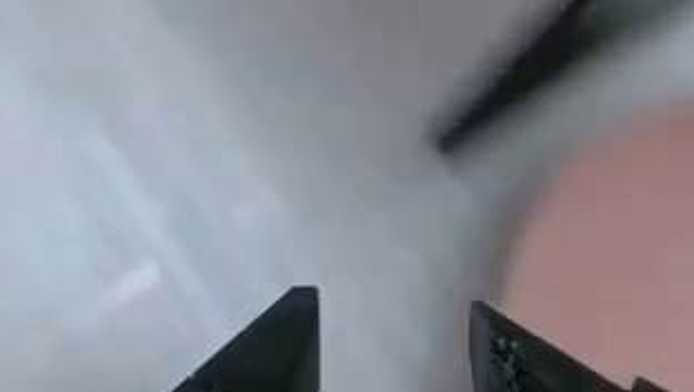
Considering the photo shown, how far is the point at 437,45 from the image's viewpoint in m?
0.245

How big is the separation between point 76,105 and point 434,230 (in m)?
0.113

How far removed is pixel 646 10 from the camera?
0.909 feet

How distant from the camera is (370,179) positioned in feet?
0.732

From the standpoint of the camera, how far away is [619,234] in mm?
243

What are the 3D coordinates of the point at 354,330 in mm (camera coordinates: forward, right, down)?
(208, 2, 39)

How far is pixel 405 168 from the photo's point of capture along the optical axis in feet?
0.747

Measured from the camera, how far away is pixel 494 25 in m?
0.255

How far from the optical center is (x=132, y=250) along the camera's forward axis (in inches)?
7.71

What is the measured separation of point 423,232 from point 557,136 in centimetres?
6.2

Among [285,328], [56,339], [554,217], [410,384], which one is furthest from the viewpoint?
[554,217]

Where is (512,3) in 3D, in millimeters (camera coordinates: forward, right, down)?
(260, 59, -69)

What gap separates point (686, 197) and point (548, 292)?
6.9 cm

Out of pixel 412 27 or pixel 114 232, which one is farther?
pixel 412 27

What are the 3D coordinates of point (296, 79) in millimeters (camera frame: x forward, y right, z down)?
(226, -16, -37)

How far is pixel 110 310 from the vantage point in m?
0.189

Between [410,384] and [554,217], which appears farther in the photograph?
[554,217]

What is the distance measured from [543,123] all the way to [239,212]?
11.0cm

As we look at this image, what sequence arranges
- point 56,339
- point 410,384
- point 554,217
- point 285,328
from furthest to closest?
point 554,217
point 410,384
point 56,339
point 285,328

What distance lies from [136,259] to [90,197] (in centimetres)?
2.2

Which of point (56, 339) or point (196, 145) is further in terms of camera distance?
point (196, 145)

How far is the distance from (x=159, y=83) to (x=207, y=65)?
1.6cm

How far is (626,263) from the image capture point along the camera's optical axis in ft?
0.790
